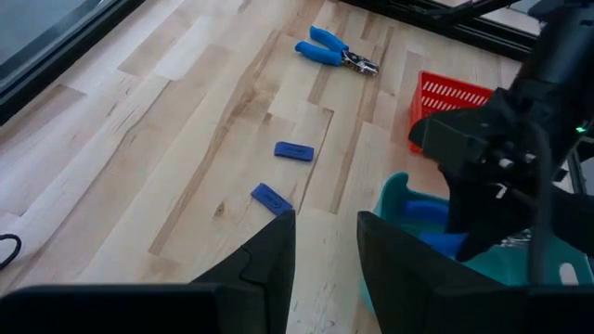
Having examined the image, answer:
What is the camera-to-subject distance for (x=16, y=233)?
11.55 inches

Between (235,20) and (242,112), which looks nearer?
(242,112)

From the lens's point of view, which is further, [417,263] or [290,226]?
[290,226]

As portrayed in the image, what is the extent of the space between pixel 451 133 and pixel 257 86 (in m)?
0.304

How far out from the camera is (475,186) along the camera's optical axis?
24.9cm

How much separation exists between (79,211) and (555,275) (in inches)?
19.58

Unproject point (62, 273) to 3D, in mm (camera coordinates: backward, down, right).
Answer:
(-281, 98, -224)

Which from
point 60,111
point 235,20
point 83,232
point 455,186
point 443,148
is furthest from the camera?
point 235,20

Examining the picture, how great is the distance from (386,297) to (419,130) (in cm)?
24.8

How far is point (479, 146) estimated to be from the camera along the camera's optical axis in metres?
0.185

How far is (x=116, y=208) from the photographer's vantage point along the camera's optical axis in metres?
0.320

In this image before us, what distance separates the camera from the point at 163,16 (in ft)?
1.589

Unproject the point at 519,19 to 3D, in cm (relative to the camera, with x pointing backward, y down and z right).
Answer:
(-63.3, -31.9, 46.8)

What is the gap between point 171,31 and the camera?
470mm

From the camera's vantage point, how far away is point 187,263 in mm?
303

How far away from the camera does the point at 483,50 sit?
0.572 meters

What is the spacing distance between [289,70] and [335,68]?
0.077 metres

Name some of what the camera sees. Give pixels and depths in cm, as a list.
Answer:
- purple blocks [292,151]: 38.4 cm
